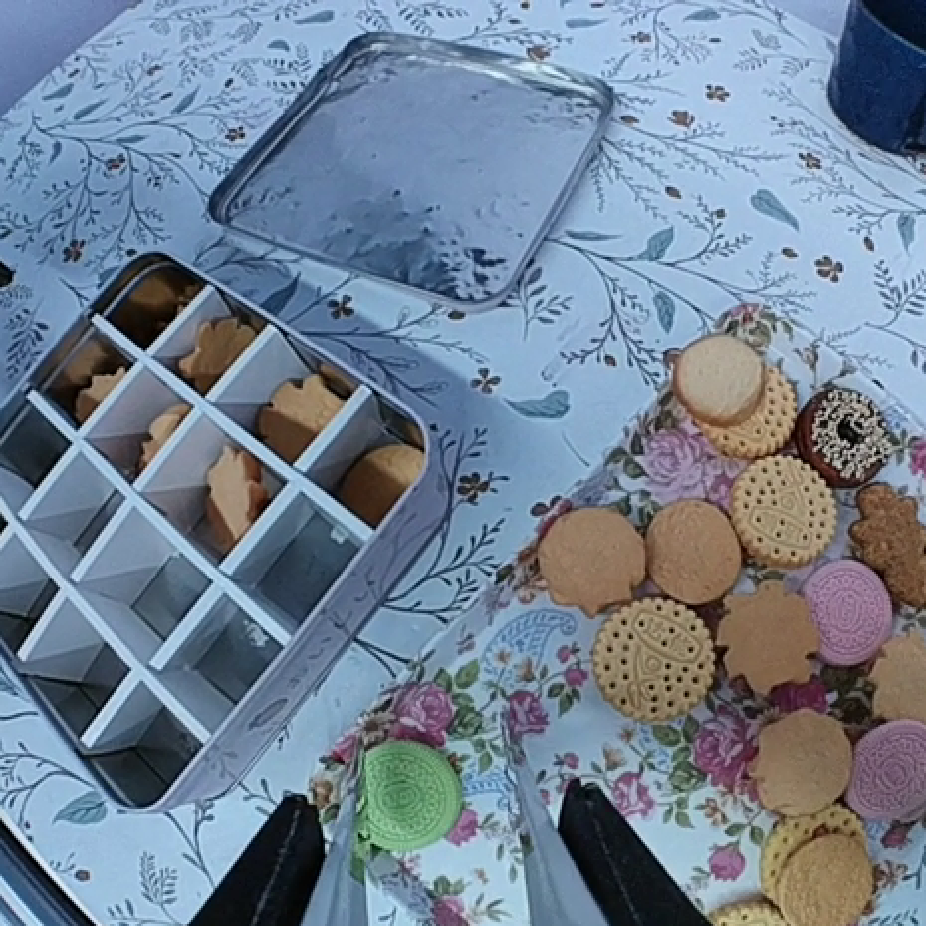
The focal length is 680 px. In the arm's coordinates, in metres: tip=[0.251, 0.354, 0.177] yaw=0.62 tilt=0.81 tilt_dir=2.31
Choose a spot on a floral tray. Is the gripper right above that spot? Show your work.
Floral tray: at (512, 656)
Spot straight below the gripper: (495, 760)
Error right in the picture ≈ 0.008 m
Error up in the picture ≈ 0.041 m
Picture right, in the arm's axes = (cos(yaw), sin(yaw)) = (cos(0.62), sin(0.62)) = (0.814, 0.581)
Picture up, in the arm's axes = (-sin(yaw), cos(yaw)) = (-0.581, 0.814)
Move = error right × picture right + error up × picture up = 0.008 × (0.814, 0.581) + 0.041 × (-0.581, 0.814) = (-0.017, 0.038) m
Target = tip + move = (0.251, 0.354) + (-0.017, 0.038) = (0.234, 0.392) m
Length of the move = √((-0.017)² + 0.038²) = 0.042 m
Lined up (within 0.02 m)? 0.042 ≥ 0.02, so no
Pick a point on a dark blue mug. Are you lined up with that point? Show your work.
Dark blue mug: at (911, 64)
Spot straight below the gripper: (495, 760)
Error right in the picture ≈ 0.255 m
Error up in the picture ≈ 0.308 m
Picture right, in the arm's axes = (cos(yaw), sin(yaw)) = (cos(0.62), sin(0.62)) = (0.814, 0.581)
Picture up, in the arm's axes = (-sin(yaw), cos(yaw)) = (-0.581, 0.814)
Move = error right × picture right + error up × picture up = 0.255 × (0.814, 0.581) + 0.308 × (-0.581, 0.814) = (0.029, 0.399) m
Target = tip + move = (0.251, 0.354) + (0.029, 0.399) = (0.280, 0.753) m
Length of the move = √(0.029² + 0.399²) = 0.400 m
Lined up (within 0.02 m)? 0.400 ≥ 0.02, so no
